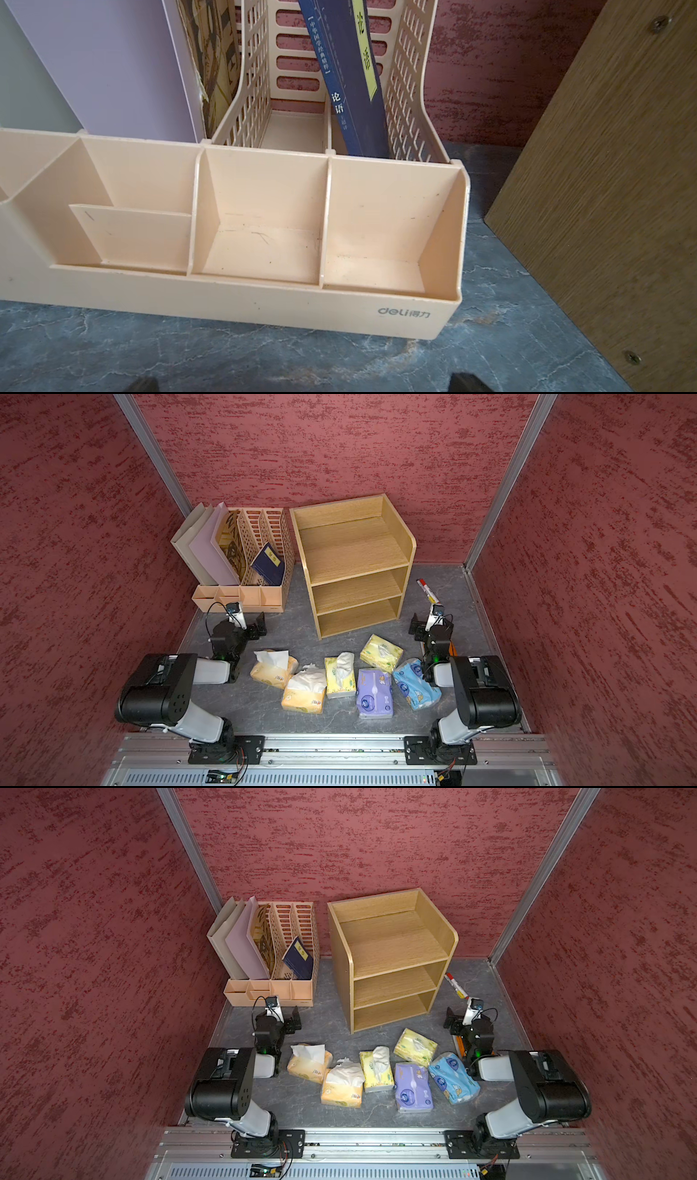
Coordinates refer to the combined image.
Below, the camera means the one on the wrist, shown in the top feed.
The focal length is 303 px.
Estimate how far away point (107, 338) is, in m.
0.201
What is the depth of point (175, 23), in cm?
17.4
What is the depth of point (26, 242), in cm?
16.5
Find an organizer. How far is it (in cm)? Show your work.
Location: (250, 297)
Opposite edges: (162, 314), (177, 142)
Apparent span = sqrt((177 - 162)^2 + (314 - 142)^2) = 173 px
Real span: about 10.6 cm
Depth = focal length * real span / apparent span = 303 * 10.6 / 173 = 18.6 cm
